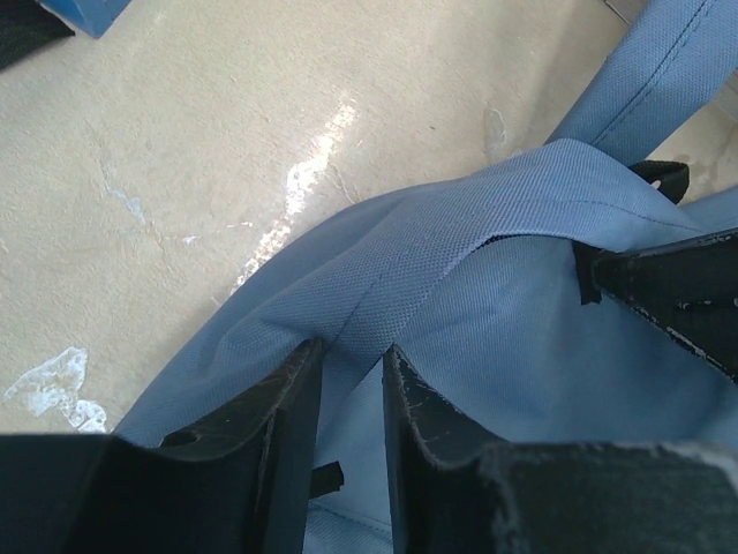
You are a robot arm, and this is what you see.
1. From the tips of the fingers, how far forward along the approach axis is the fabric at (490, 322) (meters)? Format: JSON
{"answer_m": 0.039}
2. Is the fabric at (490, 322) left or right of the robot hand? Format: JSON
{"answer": "right"}
